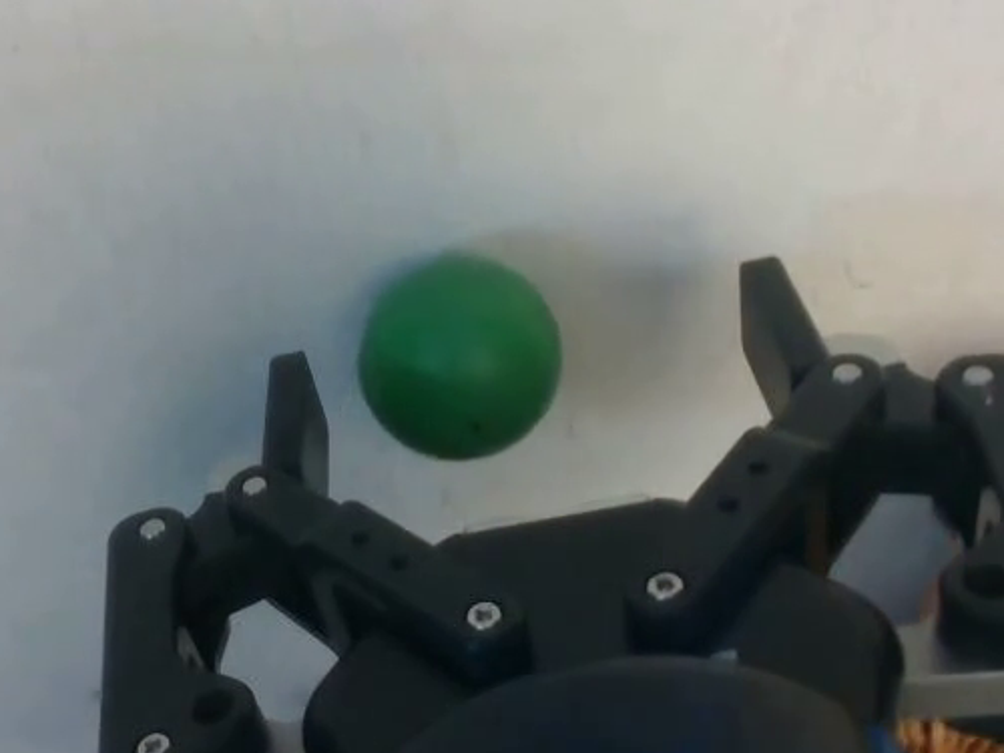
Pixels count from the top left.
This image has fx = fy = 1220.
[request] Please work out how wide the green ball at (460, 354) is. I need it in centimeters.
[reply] 4.2
